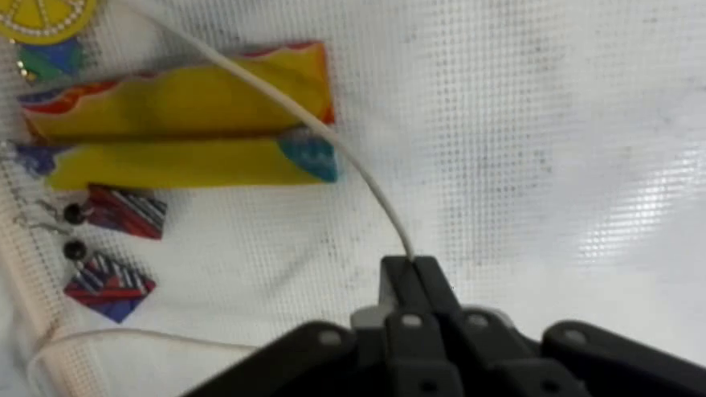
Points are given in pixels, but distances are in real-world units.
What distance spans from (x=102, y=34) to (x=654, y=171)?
0.18 metres

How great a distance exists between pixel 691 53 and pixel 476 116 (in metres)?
0.06

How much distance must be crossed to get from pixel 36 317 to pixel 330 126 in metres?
0.15

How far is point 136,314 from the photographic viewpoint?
236 mm

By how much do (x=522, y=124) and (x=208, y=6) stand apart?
10.4 cm

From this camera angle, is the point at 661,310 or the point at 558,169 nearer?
the point at 558,169

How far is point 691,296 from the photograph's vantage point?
222 mm

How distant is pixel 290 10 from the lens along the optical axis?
178mm

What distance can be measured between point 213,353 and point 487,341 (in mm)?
155

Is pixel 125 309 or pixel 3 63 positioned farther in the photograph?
pixel 125 309

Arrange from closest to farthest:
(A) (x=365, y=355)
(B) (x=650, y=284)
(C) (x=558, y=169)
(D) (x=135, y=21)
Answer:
(A) (x=365, y=355) → (D) (x=135, y=21) → (C) (x=558, y=169) → (B) (x=650, y=284)

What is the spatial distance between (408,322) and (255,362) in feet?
0.12

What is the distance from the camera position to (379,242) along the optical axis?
0.708 feet

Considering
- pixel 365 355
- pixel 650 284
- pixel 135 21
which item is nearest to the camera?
pixel 365 355

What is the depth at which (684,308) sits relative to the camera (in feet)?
0.74

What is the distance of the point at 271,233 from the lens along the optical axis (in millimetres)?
215

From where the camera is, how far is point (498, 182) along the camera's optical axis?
0.667ft

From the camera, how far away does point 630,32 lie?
0.588 ft

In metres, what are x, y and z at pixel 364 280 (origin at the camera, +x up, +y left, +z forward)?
(-0.031, -0.004, 0.224)

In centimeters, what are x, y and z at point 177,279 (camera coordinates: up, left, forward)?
(-3.2, 7.0, 22.7)

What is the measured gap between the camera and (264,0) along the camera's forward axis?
177 millimetres

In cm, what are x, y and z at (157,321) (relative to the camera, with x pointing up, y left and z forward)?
(-5.1, 8.1, 23.7)
